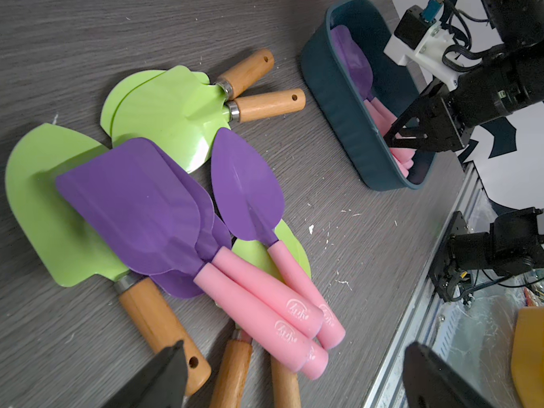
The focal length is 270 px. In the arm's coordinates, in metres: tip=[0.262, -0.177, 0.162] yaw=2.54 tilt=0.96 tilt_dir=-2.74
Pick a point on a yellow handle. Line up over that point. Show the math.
Yellow handle: pixel (157, 323)
Where the gripper would land: (184, 330)
Gap right in the picture ≈ -0.018 m
Gap up in the picture ≈ 0.005 m
Picture right, in the arm's axes = (cos(yaw), sin(yaw)) = (cos(2.54), sin(2.54)) = (-0.824, 0.566)
Picture up, in the arm's axes = (-sin(yaw), cos(yaw)) = (-0.566, -0.824)
Move = gap right × picture right + gap up × picture up = -0.018 × (-0.824, 0.566) + 0.005 × (-0.566, -0.824) = (0.012, -0.014) m
New position = tip + move = (0.262, -0.177) + (0.012, -0.014) = (0.274, -0.191) m
Length of the move = √(0.012² + (-0.014)²) = 0.018 m
Lined up already (within 0.02 m)? 0.018 < 0.02, so yes
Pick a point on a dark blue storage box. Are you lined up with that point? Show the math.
Dark blue storage box: pixel (327, 77)
Where the gripper would land: (184, 330)
Gap right in the picture ≈ 0.135 m
Gap up in the picture ≈ 0.254 m
Picture right, in the arm's axes = (cos(yaw), sin(yaw)) = (cos(2.54), sin(2.54)) = (-0.824, 0.566)
Picture up, in the arm's axes = (-sin(yaw), cos(yaw)) = (-0.566, -0.824)
Move = gap right × picture right + gap up × picture up = 0.135 × (-0.824, 0.566) + 0.254 × (-0.566, -0.824) = (-0.255, -0.133) m
New position = tip + move = (0.262, -0.177) + (-0.255, -0.133) = (0.007, -0.310) m
Length of the move = √((-0.255)² + (-0.133)²) = 0.288 m
Lined up (within 0.02 m)? 0.288 ≥ 0.02, so no
